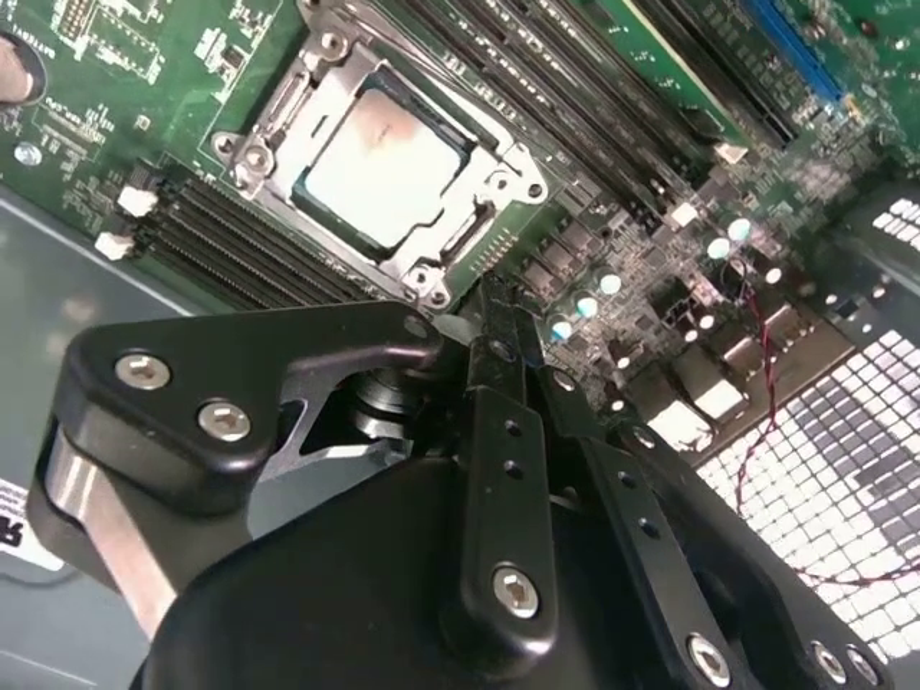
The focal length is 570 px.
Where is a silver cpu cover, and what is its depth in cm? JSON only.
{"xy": [360, 143], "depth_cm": 18.9}
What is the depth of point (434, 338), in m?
0.112
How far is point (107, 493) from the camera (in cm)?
6.7
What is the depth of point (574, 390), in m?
0.122
